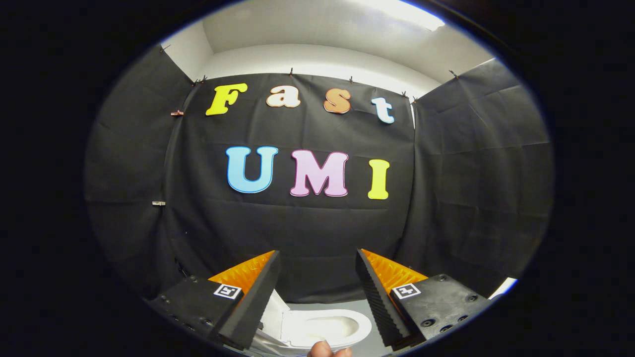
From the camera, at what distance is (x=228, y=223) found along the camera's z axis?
2.923 feet

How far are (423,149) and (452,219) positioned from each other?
0.667 m

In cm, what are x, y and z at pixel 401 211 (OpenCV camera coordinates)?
(61.1, 23.6, 112.4)

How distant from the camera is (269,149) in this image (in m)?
0.984

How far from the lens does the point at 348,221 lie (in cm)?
102.7

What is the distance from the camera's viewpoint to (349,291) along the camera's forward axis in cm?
103.3

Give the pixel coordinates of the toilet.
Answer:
[322, 328]

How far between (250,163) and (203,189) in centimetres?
38.8

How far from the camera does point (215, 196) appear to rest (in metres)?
0.886

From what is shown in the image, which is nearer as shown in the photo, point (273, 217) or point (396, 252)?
point (273, 217)

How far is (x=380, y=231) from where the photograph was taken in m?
1.079

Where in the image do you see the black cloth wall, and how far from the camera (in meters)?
[317, 233], 0.983 meters

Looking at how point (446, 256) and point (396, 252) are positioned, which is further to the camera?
point (396, 252)

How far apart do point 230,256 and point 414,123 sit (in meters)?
1.917

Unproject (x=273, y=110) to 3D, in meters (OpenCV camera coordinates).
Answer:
(-0.350, -0.615, 1.024)

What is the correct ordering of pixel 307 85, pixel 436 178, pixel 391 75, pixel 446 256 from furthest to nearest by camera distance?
pixel 391 75
pixel 307 85
pixel 436 178
pixel 446 256

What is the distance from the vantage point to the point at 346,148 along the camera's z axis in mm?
1075

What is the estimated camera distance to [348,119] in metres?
1.109

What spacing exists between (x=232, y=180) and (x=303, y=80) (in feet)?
3.555
